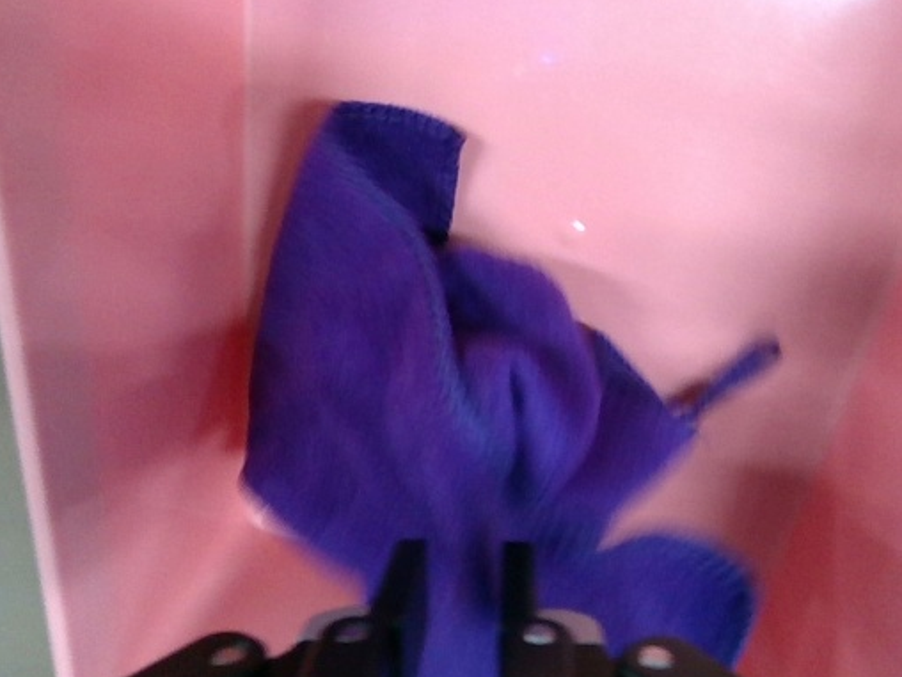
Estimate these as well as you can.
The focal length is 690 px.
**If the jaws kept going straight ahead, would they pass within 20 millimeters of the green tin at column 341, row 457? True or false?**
There isn't a green tin in this view.

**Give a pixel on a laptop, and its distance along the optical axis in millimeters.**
This photo doesn't show any laptop.

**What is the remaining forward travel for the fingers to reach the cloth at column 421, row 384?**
Still 21 millimeters.

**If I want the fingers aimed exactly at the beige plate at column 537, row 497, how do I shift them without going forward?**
I'd need a view that shows the beige plate, and this one doesn't.

